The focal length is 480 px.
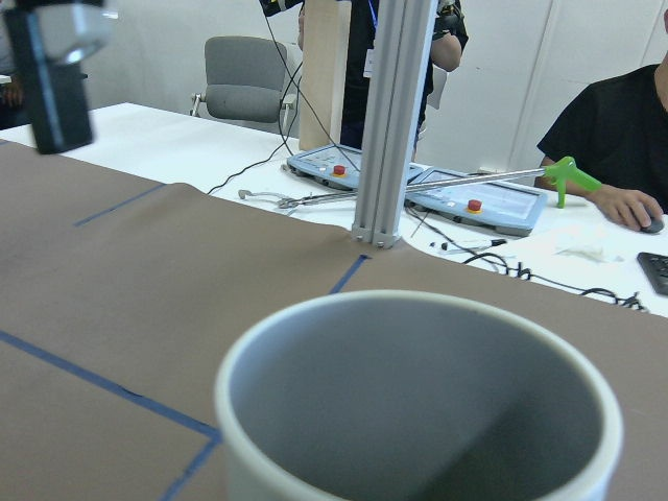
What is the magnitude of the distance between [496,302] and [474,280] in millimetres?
50

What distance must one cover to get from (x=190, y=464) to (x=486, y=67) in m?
2.307

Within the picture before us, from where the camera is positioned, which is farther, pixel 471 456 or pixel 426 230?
pixel 426 230

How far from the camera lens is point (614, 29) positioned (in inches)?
80.67

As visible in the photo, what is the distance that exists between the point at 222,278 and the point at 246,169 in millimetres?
669

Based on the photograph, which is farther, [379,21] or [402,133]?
[402,133]

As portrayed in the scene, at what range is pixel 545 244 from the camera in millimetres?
976

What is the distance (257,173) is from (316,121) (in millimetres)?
254

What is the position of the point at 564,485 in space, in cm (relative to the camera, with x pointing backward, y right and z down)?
(-12.7, 6.0, 6.2)

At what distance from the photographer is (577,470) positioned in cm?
12.4

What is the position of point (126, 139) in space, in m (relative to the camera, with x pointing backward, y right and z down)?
(-1.357, -0.586, -0.308)

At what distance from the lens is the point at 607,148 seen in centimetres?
127.5

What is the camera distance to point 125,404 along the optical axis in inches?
16.67

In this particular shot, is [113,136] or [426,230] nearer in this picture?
[426,230]

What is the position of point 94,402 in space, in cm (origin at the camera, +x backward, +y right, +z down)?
(-42.2, -21.1, 13.4)

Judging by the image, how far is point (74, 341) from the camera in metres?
0.487

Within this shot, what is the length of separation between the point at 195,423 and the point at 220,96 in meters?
2.427

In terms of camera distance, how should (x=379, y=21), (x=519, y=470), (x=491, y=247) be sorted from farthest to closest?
(x=491, y=247), (x=379, y=21), (x=519, y=470)

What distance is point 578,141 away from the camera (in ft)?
4.317

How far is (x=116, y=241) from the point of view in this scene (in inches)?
26.28

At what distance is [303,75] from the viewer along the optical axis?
4.242ft

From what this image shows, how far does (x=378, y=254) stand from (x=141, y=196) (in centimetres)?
41.0

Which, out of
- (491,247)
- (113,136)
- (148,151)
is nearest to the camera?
(491,247)
